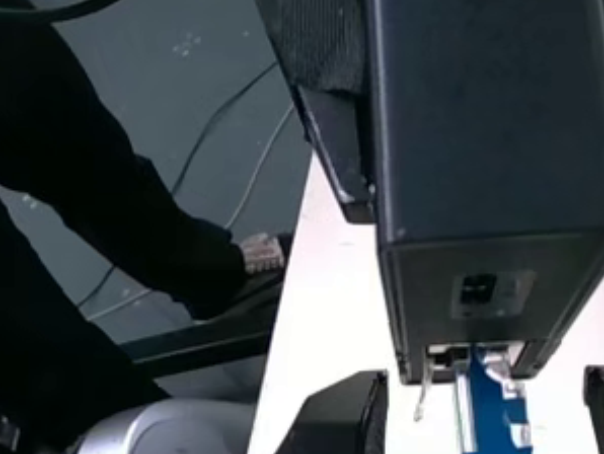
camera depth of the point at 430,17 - 7 cm
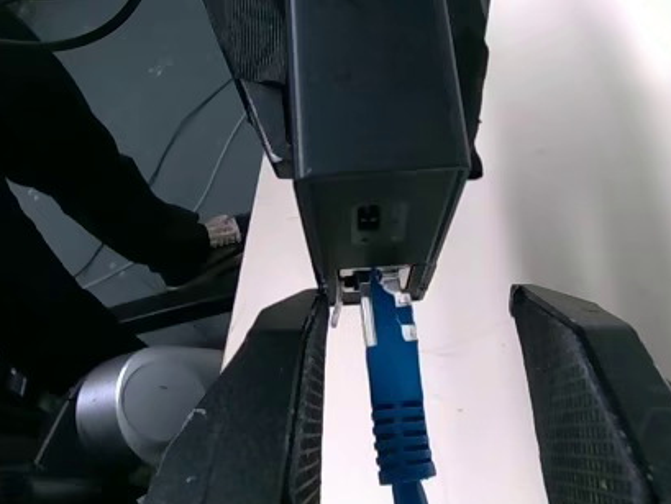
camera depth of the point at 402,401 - 10 cm
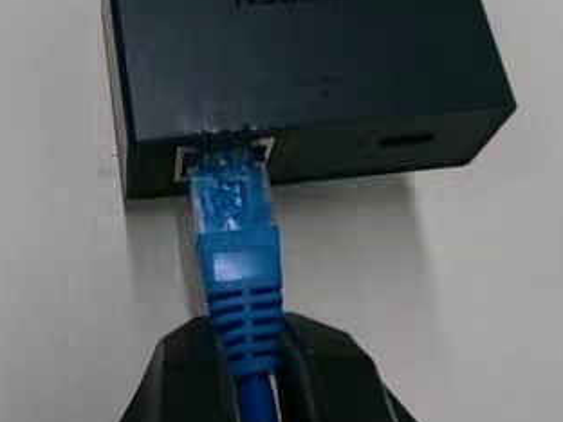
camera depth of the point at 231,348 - 9 cm
